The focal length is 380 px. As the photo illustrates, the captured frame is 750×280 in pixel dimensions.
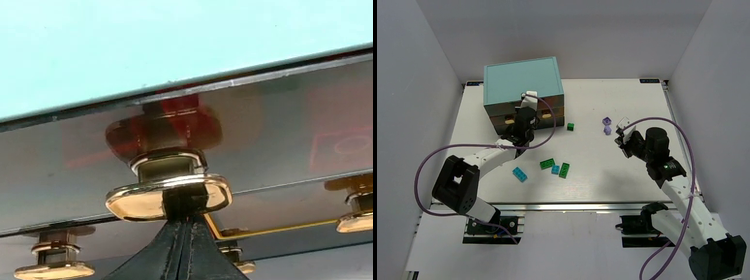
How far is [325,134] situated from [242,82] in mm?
42

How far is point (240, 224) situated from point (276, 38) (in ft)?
0.428

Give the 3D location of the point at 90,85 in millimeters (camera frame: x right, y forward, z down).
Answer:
(-25, 101, -14)

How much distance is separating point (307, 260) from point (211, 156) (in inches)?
7.86

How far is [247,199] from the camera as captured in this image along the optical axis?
0.169 m

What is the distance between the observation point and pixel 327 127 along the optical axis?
11.9cm

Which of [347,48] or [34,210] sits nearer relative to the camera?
[347,48]

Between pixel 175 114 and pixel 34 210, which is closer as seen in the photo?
pixel 175 114

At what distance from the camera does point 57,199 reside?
147 mm

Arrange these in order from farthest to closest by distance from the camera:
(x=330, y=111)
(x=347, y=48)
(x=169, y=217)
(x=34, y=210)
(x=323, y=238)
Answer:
(x=323, y=238) → (x=34, y=210) → (x=169, y=217) → (x=330, y=111) → (x=347, y=48)

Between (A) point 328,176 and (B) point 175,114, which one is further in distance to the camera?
(A) point 328,176

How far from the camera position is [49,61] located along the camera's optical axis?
0.358 ft

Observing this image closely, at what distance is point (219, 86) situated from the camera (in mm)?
98

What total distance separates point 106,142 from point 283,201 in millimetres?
98

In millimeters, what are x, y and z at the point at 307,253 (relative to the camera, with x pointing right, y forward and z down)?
(95, 287, 89)

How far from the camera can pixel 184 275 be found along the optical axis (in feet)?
0.273

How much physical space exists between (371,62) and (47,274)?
0.177 m

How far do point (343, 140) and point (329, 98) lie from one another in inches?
1.09

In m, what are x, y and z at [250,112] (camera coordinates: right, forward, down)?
(0.018, 0.108, -0.008)

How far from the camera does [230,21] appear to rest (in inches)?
4.01

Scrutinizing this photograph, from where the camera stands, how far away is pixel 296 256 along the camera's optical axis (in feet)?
0.946

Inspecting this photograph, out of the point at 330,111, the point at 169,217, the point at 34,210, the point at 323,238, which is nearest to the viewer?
the point at 330,111

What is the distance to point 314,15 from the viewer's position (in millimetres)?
97
